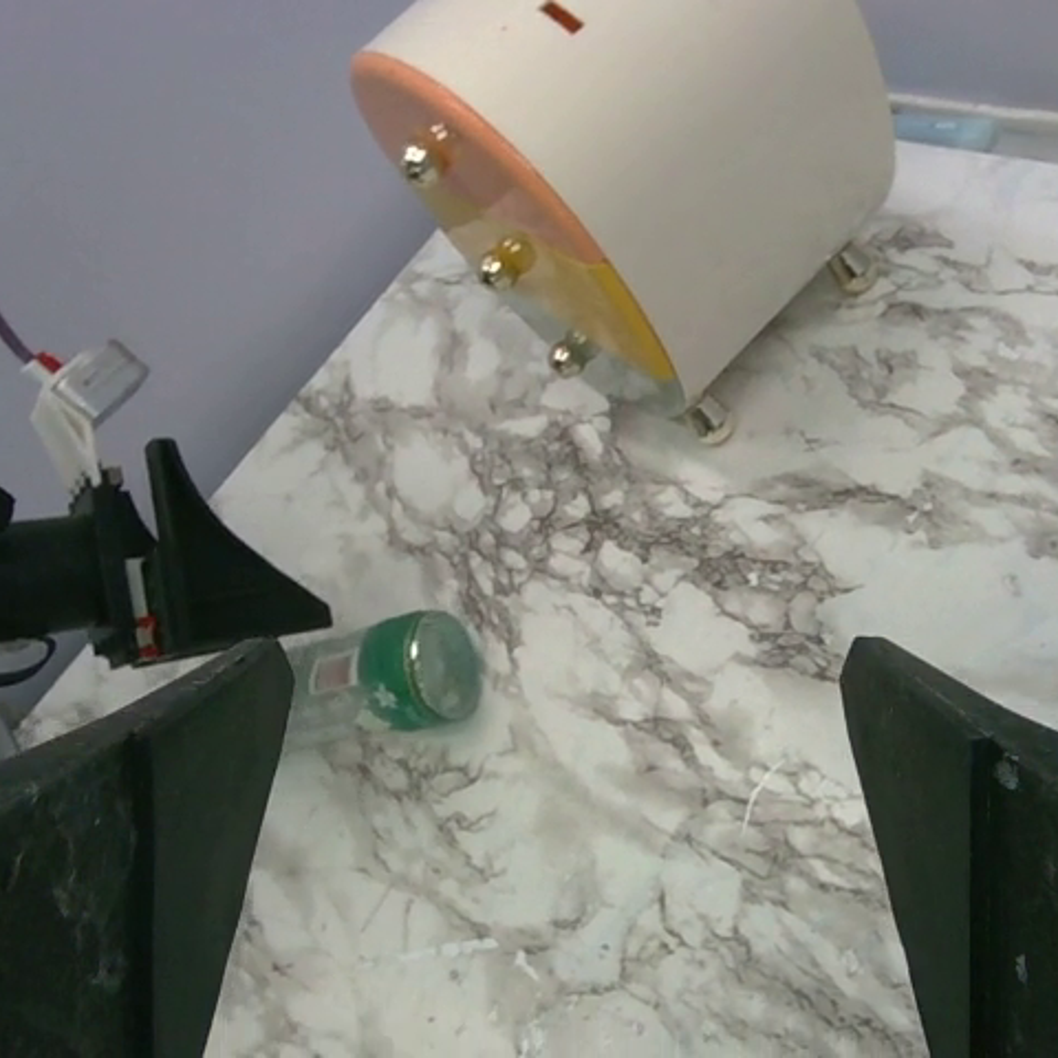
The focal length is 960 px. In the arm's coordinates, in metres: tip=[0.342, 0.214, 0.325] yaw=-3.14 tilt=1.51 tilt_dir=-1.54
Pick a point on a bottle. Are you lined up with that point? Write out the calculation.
Bottle: at (386, 677)
Spot straight below the gripper: (930, 987)
Offset right in the picture ≈ -0.239 m
Offset up in the picture ≈ 0.162 m
Picture right, in the arm's axes = (cos(yaw), sin(yaw)) = (cos(-3.14), sin(-3.14)) = (-1.000, -0.002)
Picture up, in the arm's axes = (-sin(yaw), cos(yaw)) = (0.002, -1.000)
Move = offset right × picture right + offset up × picture up = -0.239 × (-1.000, -0.002) + 0.162 × (0.002, -1.000) = (0.239, -0.162) m
Target = tip + move = (0.342, 0.214) + (0.239, -0.162) = (0.581, 0.052) m
Distance to move = √(0.239² + (-0.162)²) = 0.289 m
Lined up (within 0.02 m)? 0.289 ≥ 0.02, so no
